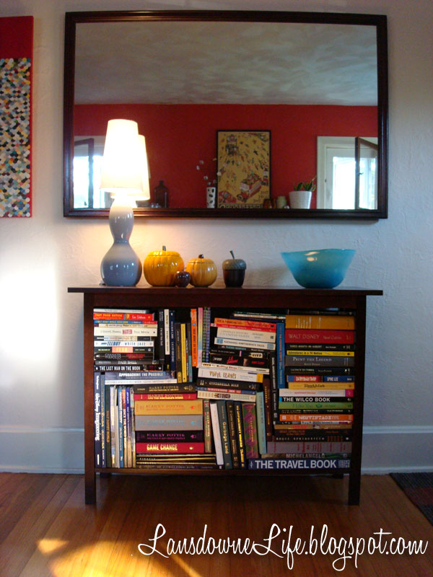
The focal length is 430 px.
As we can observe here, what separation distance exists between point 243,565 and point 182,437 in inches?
18.8

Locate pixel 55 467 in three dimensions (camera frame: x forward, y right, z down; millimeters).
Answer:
(2010, -747, 828)

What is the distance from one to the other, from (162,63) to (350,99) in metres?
0.85

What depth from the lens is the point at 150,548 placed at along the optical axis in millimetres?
1438

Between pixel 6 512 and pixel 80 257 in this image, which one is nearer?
pixel 6 512

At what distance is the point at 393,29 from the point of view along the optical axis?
1943 millimetres

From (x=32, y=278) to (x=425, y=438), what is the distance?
197cm

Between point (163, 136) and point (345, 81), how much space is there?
85 cm

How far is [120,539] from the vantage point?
1484mm

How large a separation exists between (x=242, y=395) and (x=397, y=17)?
1.80 metres

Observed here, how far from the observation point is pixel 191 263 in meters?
1.73

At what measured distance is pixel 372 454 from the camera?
202cm

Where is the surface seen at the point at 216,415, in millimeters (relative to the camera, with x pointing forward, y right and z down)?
(1666, -1, 486)

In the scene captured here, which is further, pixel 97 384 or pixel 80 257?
pixel 80 257

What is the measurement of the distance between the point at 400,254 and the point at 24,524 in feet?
6.23

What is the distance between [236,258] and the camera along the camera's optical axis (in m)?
1.97

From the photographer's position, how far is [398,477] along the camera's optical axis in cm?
196

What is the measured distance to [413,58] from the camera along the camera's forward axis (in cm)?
195

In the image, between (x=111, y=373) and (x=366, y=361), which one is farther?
(x=366, y=361)

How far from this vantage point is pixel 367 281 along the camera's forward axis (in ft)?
6.60

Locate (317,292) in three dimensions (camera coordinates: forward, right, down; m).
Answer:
(1.62, 0.38, 0.01)
